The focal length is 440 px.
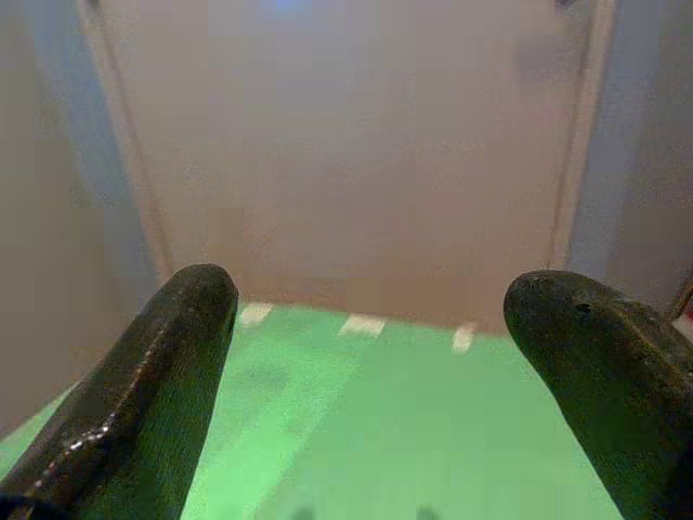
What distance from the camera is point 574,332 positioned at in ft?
0.259

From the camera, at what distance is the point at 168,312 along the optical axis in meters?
0.076

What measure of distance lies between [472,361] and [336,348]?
135 mm

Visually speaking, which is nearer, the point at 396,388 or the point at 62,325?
the point at 396,388

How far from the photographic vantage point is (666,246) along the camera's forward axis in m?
0.864

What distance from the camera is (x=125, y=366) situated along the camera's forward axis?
64mm

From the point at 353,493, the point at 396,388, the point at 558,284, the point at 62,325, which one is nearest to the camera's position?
the point at 558,284

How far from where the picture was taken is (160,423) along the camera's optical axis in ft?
0.208

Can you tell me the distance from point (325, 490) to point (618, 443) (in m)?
0.268

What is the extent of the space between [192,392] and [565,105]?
2.815 feet

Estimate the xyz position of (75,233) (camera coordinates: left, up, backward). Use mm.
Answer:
(561, 48, -898)

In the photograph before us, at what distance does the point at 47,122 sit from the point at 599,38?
1021mm

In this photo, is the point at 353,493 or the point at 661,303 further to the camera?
the point at 661,303

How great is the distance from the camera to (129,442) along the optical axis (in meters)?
0.057

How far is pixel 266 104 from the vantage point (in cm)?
81.9

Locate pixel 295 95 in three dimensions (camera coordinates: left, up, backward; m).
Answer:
(0.096, 0.298, -0.808)

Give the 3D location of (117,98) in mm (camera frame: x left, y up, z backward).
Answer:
(445, 308, -843)

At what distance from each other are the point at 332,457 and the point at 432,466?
2.86 inches

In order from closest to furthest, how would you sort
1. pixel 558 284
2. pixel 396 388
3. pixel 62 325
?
pixel 558 284 → pixel 396 388 → pixel 62 325

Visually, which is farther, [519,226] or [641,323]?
[519,226]

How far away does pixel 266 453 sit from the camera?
33.0 cm

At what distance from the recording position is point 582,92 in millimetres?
754

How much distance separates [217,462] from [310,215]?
615mm
